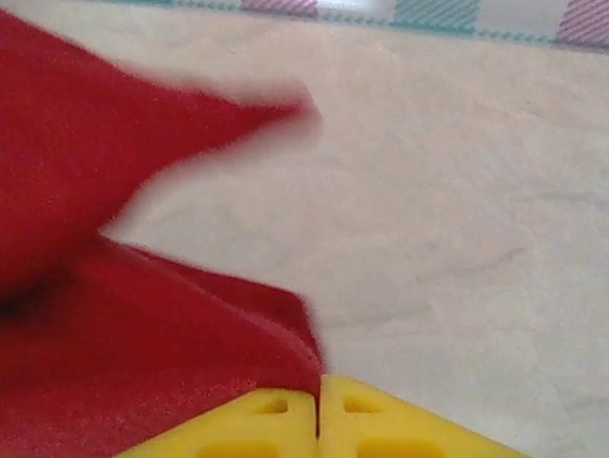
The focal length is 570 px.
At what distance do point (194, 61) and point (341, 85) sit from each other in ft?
0.513

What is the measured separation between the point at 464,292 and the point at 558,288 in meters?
0.075

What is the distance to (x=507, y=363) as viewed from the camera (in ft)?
1.388

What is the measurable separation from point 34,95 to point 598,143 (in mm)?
516

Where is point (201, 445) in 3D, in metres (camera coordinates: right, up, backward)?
(-0.013, -0.027, -0.072)

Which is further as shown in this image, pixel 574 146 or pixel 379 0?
pixel 379 0

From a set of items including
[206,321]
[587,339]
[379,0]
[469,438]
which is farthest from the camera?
[379,0]

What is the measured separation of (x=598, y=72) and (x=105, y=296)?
0.589 meters

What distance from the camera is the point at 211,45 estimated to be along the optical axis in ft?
1.962

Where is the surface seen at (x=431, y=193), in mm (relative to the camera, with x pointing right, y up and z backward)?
(111, 32, -499)

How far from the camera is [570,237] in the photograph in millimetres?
473

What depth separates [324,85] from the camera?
0.565 meters

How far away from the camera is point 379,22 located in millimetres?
626

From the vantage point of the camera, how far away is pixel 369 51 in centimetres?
58.8

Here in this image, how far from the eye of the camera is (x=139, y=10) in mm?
630

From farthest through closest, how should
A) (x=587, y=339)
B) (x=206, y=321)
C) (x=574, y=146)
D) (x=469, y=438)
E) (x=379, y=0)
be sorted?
(x=379, y=0), (x=574, y=146), (x=587, y=339), (x=206, y=321), (x=469, y=438)

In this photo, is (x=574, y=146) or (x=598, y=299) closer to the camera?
(x=598, y=299)

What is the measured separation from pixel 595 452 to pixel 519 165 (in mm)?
239

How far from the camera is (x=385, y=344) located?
1.421ft

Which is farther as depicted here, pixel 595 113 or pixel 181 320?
pixel 595 113

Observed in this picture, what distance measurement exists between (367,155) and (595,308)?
0.224 metres

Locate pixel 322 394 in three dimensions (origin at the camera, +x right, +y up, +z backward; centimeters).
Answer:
(0.3, -2.4, -8.4)

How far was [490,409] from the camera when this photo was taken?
1.337ft
